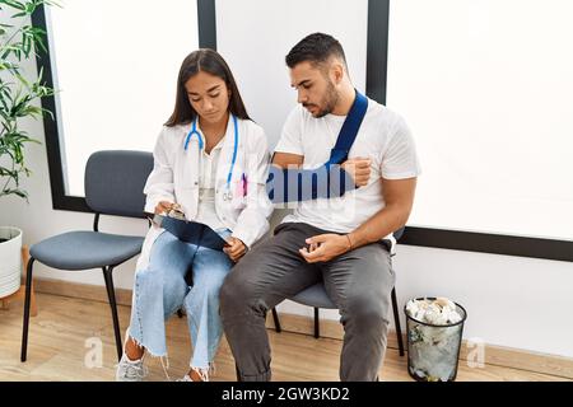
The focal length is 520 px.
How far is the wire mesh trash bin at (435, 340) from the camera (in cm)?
193.5
